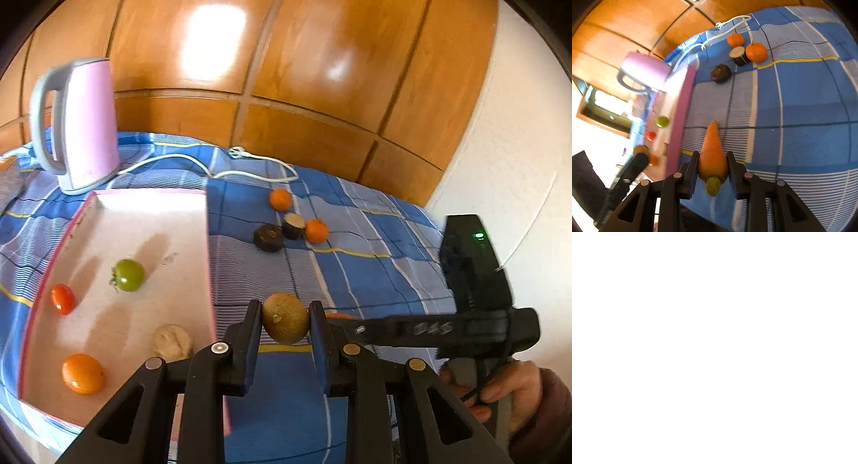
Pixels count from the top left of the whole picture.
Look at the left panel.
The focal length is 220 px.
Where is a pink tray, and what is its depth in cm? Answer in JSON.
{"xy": [150, 210], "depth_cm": 26.9}
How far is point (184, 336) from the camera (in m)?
0.145
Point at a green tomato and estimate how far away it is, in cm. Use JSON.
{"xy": [128, 275], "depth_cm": 16.4}
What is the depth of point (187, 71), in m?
0.333
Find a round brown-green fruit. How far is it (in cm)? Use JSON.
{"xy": [284, 319], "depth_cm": 10.3}
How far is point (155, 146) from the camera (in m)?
0.411
